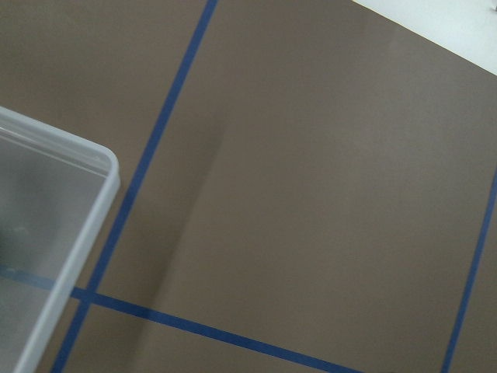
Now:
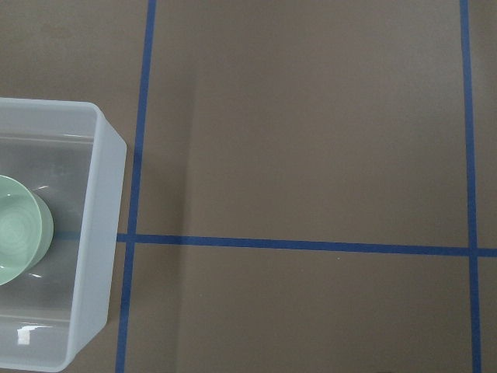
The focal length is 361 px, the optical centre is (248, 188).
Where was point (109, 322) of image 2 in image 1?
out of view
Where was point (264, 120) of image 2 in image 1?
[282, 204]
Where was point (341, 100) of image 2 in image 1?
[364, 209]
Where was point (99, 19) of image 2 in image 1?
[134, 18]
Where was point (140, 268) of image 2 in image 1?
[88, 335]
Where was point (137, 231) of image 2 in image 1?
[98, 290]
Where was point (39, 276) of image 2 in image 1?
out of view
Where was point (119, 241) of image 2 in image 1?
[73, 296]
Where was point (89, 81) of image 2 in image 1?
[97, 87]
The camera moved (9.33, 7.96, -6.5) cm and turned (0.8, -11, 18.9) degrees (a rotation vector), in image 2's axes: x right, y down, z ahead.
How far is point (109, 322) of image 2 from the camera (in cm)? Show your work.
Match in image 1: out of view, so can't triangulate
Estimated depth ≈ 40.8 cm
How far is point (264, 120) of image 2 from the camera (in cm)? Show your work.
Match in image 1: (282, 204)
Lens distortion: small
With the camera's turn undone = (282, 204) rotated by (-0.8, 11, -18.9) degrees = (357, 186)
Parallax in x = 357 - 264 = 93 px
Pixels from centre = 357 - 248 = 109 px
Depth = (focal length × move right - pixels from centre × move ahead) / parallax = (361 × 9.33 - 109 × (-6.5)) / 93 = (3368.13 - (-708.5)) / 93 = 4076.63 / 93 = 43.8 cm
